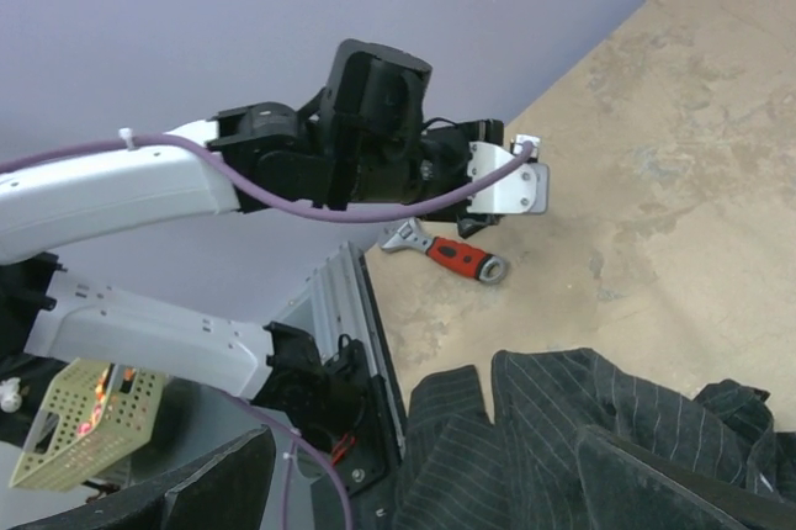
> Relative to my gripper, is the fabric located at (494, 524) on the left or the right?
Right.
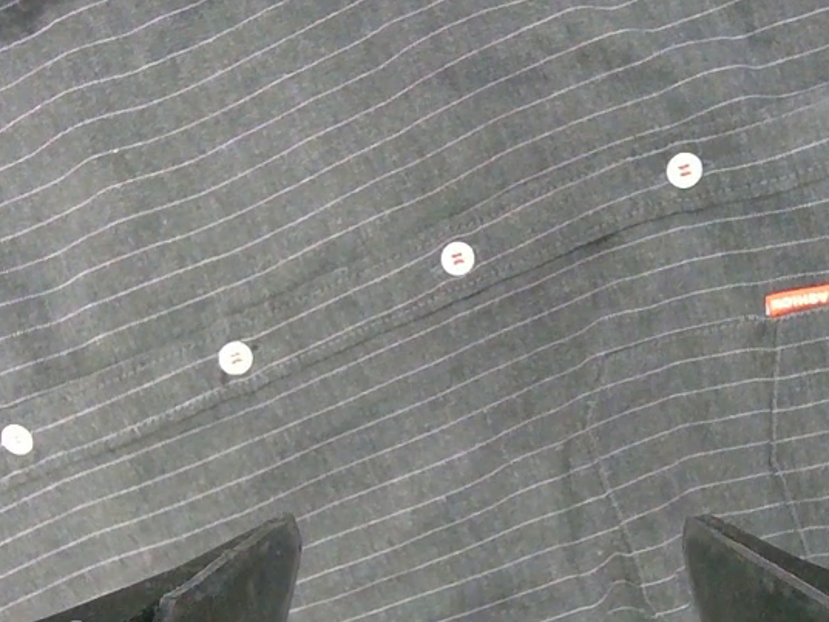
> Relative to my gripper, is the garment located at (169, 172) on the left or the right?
Left.
